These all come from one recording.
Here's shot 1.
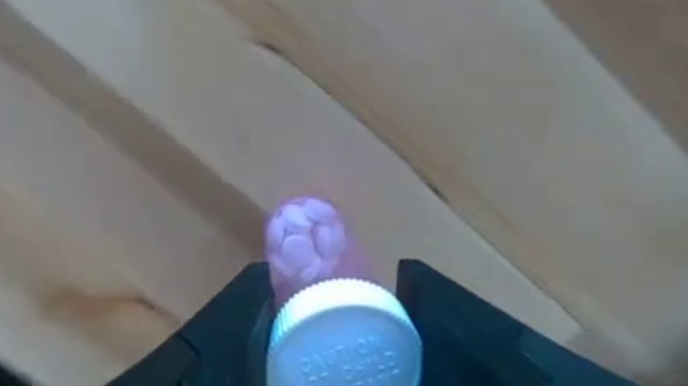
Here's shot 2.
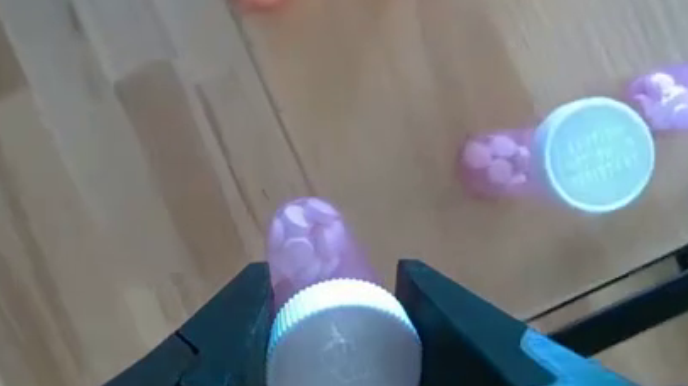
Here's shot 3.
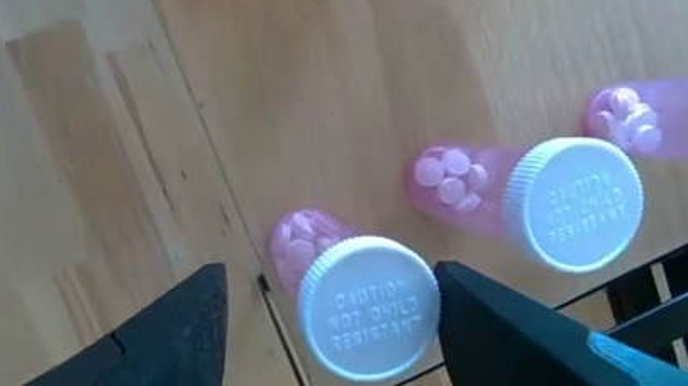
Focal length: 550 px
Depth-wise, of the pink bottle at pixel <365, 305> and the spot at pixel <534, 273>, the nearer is the pink bottle at pixel <365, 305>.
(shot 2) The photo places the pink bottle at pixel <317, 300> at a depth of 8.6 cm.
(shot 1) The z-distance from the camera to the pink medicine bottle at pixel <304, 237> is 13.6 cm.
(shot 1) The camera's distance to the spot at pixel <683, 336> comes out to 17.9 cm.
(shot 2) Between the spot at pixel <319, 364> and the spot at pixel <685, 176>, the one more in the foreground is the spot at pixel <319, 364>.
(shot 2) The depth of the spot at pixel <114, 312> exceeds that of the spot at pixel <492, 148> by 13.0 cm.
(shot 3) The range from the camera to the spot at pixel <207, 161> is 29.5 cm.
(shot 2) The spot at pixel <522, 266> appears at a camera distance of 19.6 cm.
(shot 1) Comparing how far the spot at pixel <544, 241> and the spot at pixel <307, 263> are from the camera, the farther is the spot at pixel <544, 241>.
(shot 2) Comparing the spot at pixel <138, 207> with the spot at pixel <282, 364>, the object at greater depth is the spot at pixel <138, 207>.
